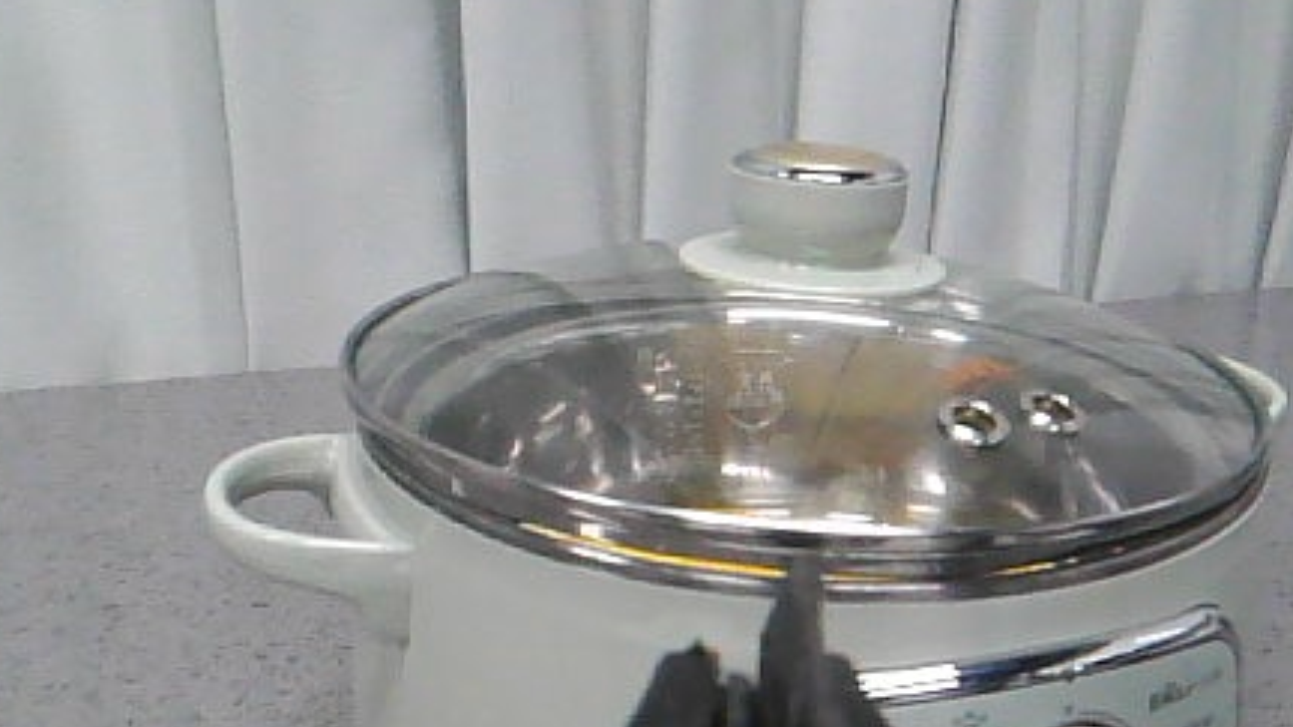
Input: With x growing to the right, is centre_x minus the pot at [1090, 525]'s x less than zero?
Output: yes
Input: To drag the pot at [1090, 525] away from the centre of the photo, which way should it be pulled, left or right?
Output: right
